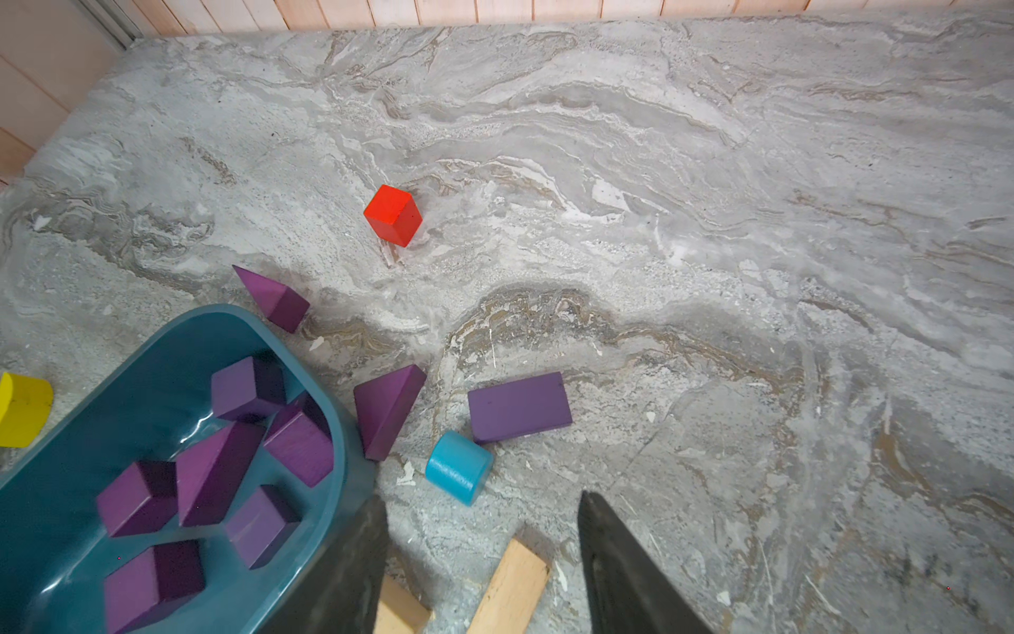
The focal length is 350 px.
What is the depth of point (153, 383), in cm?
23.5
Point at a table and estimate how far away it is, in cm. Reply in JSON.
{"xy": [713, 220], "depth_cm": 26.2}
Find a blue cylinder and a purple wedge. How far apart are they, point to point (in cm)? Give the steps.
Blue cylinder: at (458, 466), depth ≈ 19.6 cm
Purple wedge: at (387, 408), depth ≈ 21.7 cm
Gap across the image ≈ 5.2 cm
Depth gap = 21.7 - 19.6 = 2.1 cm
Straight-line distance = √(gap across the image² + depth gap²) = √(5.2² + 2.1²) = 5.6 cm
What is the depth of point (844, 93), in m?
0.29
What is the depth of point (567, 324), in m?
0.25
